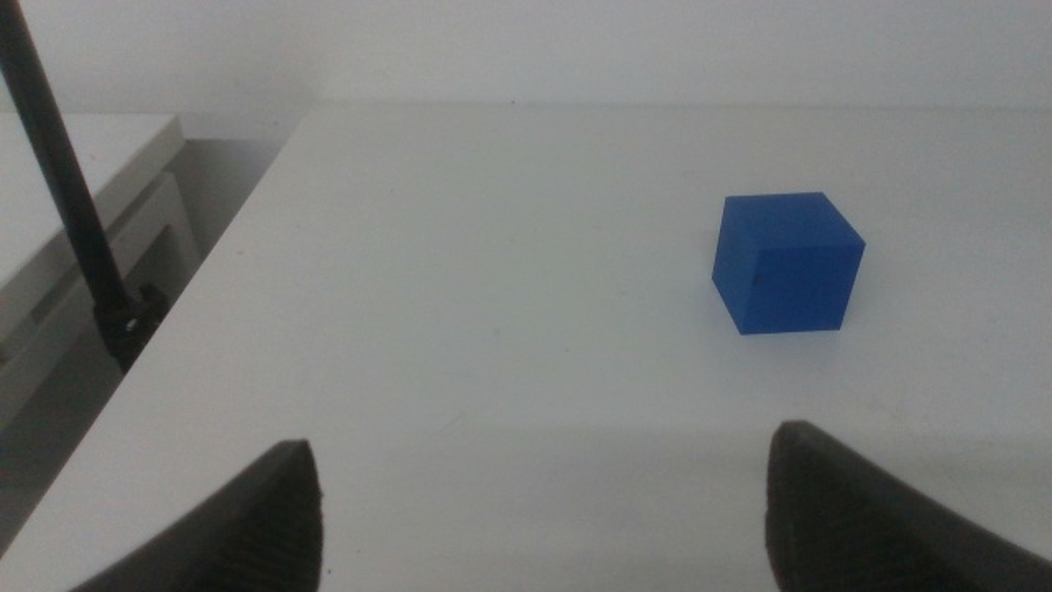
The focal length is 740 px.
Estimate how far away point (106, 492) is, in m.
0.292
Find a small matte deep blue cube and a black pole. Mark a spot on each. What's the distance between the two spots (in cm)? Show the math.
Small matte deep blue cube: pixel (791, 245), depth: about 33.7 cm
Black pole: pixel (125, 318), depth: about 48.1 cm
Gap across the image: about 38.1 cm
Depth gap = 48.1 - 33.7 = 14.4 cm
Distance = sqrt(gap across the image^2 + depth gap^2) = sqrt(38.1^2 + 14.4^2) = 40.7 cm
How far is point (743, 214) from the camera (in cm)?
36.3
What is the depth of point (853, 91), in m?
0.601
